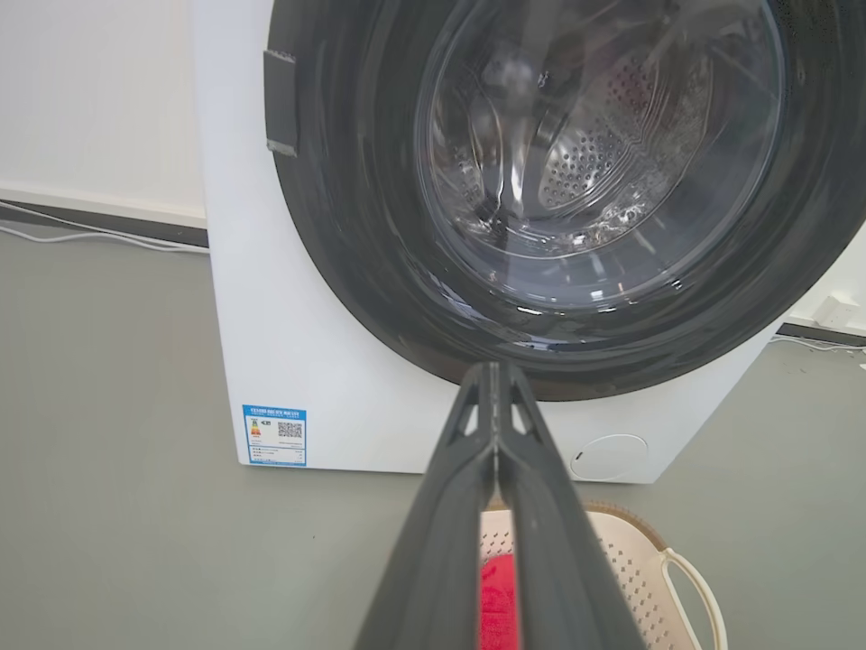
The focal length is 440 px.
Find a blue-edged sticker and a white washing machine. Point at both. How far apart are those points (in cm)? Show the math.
Blue-edged sticker: at (274, 425), depth ≈ 47.8 cm
White washing machine: at (551, 186), depth ≈ 38.7 cm
Offset across the image ≈ 37.8 cm
Depth offset = 47.8 - 38.7 = 9.1 cm
Straight-line distance = √(offset across the image² + depth offset²) = √(37.8² + 9.1²) = 38.9 cm
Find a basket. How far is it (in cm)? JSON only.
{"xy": [640, 553], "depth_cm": 44.6}
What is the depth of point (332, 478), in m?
0.55
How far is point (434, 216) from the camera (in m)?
0.36
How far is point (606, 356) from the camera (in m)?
0.43
